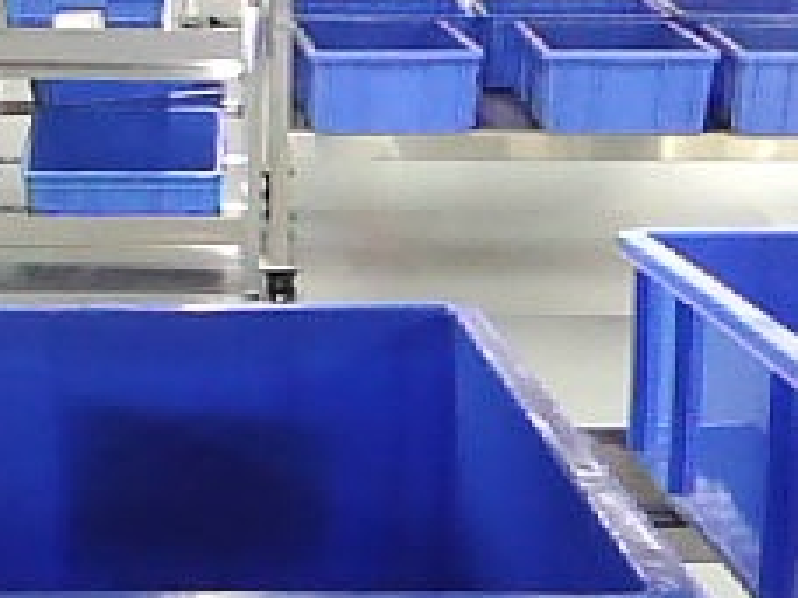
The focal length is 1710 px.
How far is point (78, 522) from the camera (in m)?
1.025
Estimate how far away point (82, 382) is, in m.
1.001
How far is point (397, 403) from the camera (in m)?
1.011
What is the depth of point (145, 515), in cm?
102.5
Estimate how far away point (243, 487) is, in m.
1.017
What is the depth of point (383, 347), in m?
1.001
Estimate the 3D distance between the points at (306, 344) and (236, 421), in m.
0.062
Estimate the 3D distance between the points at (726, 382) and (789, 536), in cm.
13.8
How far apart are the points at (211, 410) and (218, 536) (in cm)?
7.7
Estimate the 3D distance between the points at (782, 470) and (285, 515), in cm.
28.6
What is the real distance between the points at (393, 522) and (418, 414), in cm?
6.8
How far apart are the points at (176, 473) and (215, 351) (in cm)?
7.7
